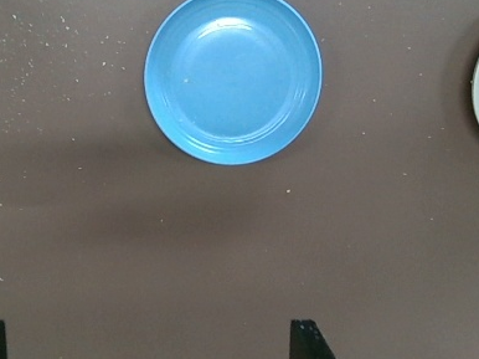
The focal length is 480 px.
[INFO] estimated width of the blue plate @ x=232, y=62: 19.8cm
